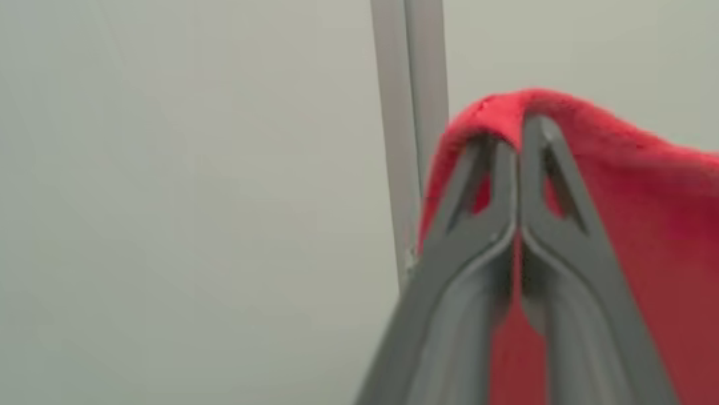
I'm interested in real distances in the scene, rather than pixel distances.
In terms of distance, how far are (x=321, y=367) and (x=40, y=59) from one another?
1.171 feet

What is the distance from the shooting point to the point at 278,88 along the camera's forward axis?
1.699ft

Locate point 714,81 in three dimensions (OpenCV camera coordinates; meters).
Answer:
(0.331, -0.110, 0.554)

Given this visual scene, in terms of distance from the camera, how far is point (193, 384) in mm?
607

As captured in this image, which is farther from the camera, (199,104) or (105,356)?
(105,356)

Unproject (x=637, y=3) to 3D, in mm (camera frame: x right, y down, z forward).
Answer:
(245, -175, 528)

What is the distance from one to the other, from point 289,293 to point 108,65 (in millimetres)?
243

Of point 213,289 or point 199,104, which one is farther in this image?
point 213,289

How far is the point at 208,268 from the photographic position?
56.7 cm

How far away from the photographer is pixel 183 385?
0.604m

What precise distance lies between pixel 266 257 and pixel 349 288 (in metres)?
0.086

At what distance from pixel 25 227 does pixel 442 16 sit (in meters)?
0.339

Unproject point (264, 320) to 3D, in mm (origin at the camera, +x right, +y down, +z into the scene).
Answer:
(-78, 99, 604)

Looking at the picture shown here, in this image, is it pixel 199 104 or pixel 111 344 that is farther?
pixel 111 344

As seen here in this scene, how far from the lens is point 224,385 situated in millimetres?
617

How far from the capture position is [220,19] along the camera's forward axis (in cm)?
48.0

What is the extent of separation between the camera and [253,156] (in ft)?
1.757

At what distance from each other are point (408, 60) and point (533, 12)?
116mm

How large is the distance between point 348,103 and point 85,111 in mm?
187

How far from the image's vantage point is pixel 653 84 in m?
0.539

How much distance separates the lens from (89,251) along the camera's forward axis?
0.527 m
